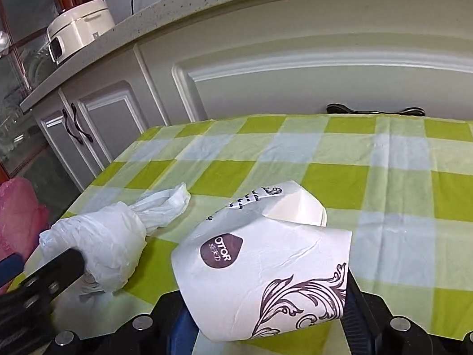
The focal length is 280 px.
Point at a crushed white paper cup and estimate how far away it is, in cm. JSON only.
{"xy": [269, 265], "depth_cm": 9.2}
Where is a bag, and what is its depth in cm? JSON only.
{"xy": [107, 238], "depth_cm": 17.6}
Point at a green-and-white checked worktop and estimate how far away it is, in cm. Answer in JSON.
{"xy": [470, 220], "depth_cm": 16.3}
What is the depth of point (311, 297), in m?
0.092
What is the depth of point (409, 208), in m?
0.186
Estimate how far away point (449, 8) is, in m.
0.190
